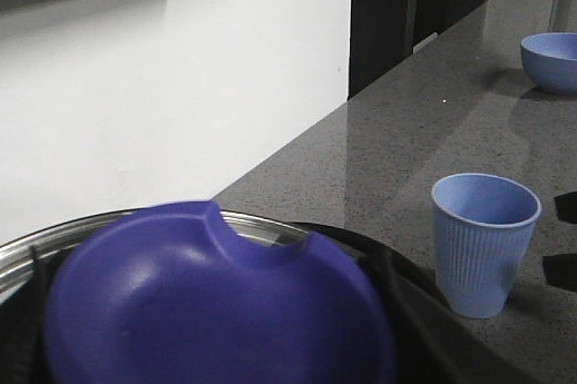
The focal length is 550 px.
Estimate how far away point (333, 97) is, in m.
0.875
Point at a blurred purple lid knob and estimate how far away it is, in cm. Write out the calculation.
Pixel: (215, 324)
Edge pixels: (46, 313), (384, 313)
Size in the image = 384 − 46 = 338 px
True size ≈ 5.0 cm
Depth = focal length × true size ÷ size in the image = 550 × 5.0 ÷ 338 = 8.1 cm
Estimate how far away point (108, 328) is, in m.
0.082
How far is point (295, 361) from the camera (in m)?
0.082
